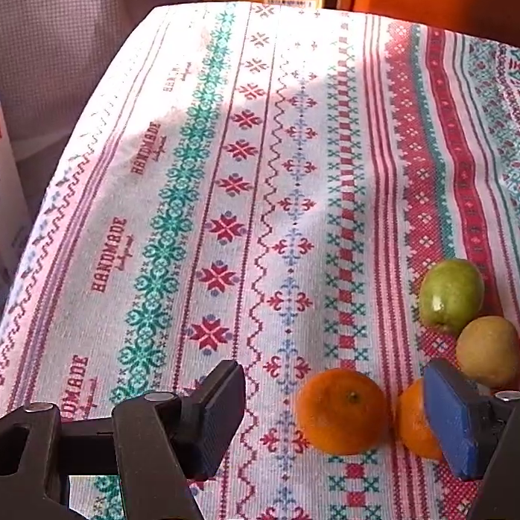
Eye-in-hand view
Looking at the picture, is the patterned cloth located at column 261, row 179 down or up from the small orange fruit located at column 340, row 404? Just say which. Up.
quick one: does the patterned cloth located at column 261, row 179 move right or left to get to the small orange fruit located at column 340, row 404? Right.
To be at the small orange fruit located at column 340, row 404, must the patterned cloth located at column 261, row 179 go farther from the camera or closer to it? Closer.
